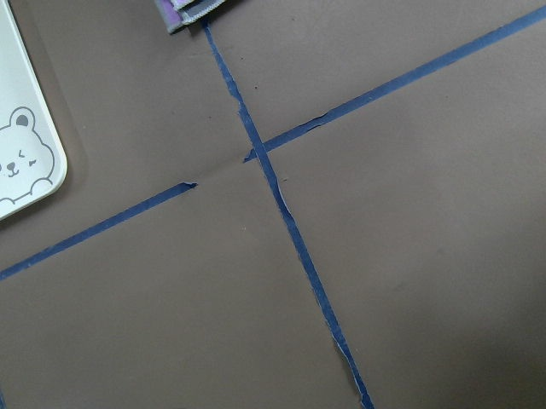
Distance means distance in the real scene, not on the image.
1. Straight-line distance, point column 258, row 167 to point column 299, row 301? Roughly is fine.
~14 centimetres
2. Straight-line distance, point column 511, row 118 to point column 107, row 232? Roughly is fine.
~41 centimetres
3. Straight-line distance, point column 124, row 280 to point column 32, row 216? Roughly is fine.
~13 centimetres
